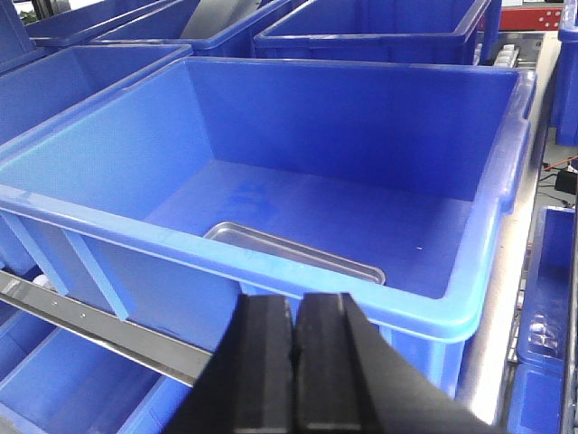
(1) How much distance separates the camera from the spot at 305,390?
Solution: Approximately 0.080 meters.
(2) From the camera, how far is the spot at 441,182?
Solution: Approximately 0.566 meters.
(3) Find the distance between the spot at 93,334 and the camera.
Solution: Approximately 0.538 meters.
